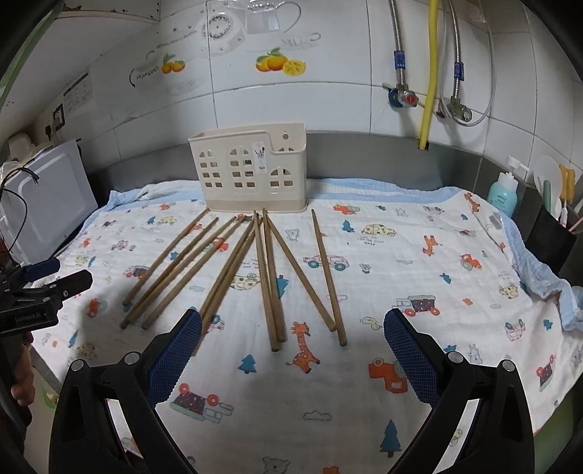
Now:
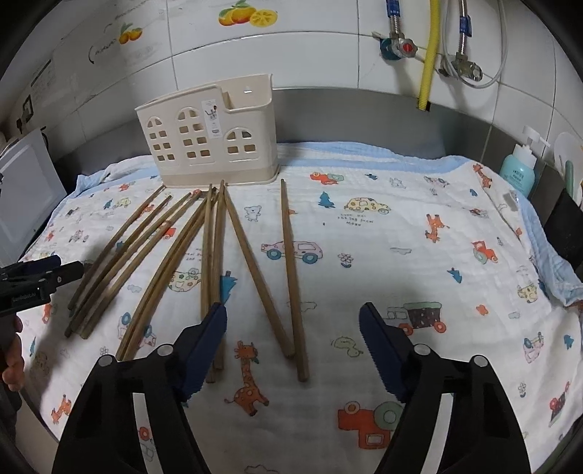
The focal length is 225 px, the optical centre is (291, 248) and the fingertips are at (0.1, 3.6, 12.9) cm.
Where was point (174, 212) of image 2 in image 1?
[223, 231]
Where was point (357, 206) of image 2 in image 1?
[371, 230]
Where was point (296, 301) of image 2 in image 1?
[334, 294]
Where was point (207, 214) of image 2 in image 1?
[257, 233]
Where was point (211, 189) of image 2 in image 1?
[255, 215]
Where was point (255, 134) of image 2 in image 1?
[293, 173]
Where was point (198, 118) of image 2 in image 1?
[248, 155]
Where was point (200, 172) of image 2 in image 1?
[243, 199]
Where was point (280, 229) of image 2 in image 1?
[315, 247]
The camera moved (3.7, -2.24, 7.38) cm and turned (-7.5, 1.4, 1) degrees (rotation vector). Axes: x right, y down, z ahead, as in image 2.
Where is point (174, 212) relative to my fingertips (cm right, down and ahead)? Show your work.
In image 1: (223, 231)
Lens distortion: too large to triangulate
Depth ~ 26.5 cm
Right of the camera ~ -15.4 cm
Down from the camera ~ -4.7 cm
Offset = (right, down, depth) - fingertips = (-15.4, -4.7, 26.5) - (0.1, 3.6, 12.9) = (-15.5, -8.3, 13.6) cm
If I closed now, would that point be between the fingertips? no
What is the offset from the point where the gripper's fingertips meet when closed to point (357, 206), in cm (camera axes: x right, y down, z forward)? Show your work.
In image 1: (371, 230)
Lens distortion: small
With the camera's turn undone = (371, 230) rotated by (7.5, -1.4, -1) degrees = (366, 199)
Disparity in x = 366 - 357 = 9 px, too small to triangulate
Depth ~ 24.8 cm
Right of the camera ~ 7.7 cm
Down from the camera ~ -4.8 cm
Offset = (right, down, depth) - fingertips = (7.7, -4.8, 24.8) - (0.1, 3.6, 12.9) = (7.6, -8.4, 11.9) cm
If I closed now, would that point be between the fingertips? no
